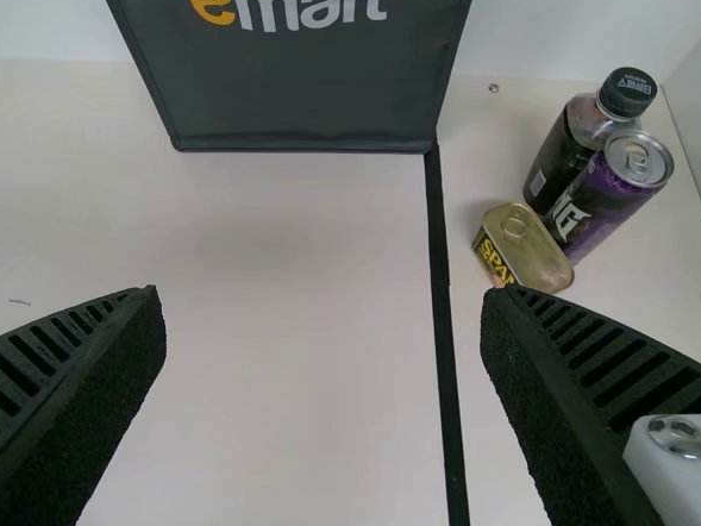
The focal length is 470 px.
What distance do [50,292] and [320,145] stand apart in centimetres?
31.1

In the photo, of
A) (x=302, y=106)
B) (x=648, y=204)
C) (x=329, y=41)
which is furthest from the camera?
(x=648, y=204)

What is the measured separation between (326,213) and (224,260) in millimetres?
117

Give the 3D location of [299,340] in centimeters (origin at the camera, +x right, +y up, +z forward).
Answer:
(-4.8, -7.3, 44.0)

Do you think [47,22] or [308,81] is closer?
[308,81]

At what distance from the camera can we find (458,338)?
44.6cm

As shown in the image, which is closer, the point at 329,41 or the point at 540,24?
the point at 329,41

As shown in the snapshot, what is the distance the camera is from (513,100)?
583mm

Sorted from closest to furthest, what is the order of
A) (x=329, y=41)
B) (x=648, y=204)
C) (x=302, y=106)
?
1. (x=329, y=41)
2. (x=302, y=106)
3. (x=648, y=204)

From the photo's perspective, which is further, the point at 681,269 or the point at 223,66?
the point at 681,269

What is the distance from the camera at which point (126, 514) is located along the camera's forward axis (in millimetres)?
372

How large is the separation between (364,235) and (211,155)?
0.198 metres

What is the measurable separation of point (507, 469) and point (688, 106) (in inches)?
19.20

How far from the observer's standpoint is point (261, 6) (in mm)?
346

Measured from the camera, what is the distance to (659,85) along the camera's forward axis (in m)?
0.606

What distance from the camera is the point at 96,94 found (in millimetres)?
561

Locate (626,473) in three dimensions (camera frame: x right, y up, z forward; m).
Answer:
(0.037, -0.028, 0.061)

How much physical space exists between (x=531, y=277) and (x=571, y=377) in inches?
14.49

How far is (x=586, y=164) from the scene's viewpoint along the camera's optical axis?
0.418m

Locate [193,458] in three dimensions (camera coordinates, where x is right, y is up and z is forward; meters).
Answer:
(-0.132, -0.165, 0.391)

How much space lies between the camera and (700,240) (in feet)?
1.663

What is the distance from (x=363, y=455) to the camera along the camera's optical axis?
1.304 feet

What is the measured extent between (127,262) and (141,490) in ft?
0.700
